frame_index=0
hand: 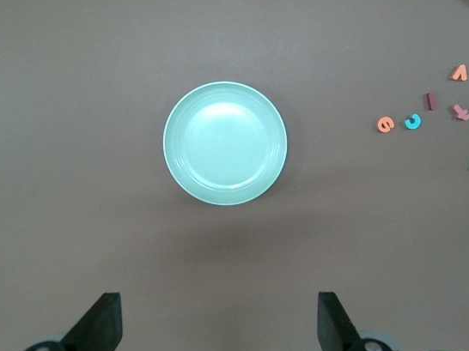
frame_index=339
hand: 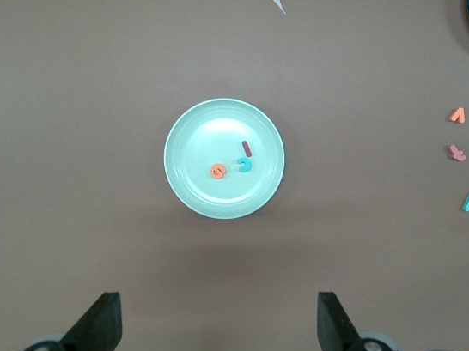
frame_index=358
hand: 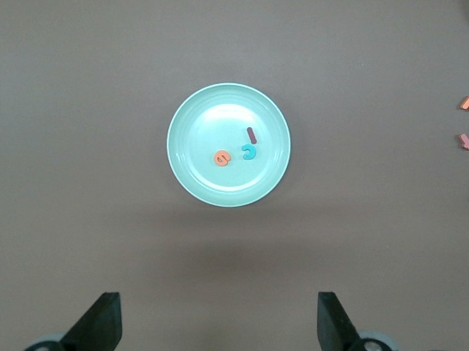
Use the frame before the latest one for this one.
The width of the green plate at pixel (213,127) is 8 in.
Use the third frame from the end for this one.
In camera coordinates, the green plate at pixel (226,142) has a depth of 22 in.
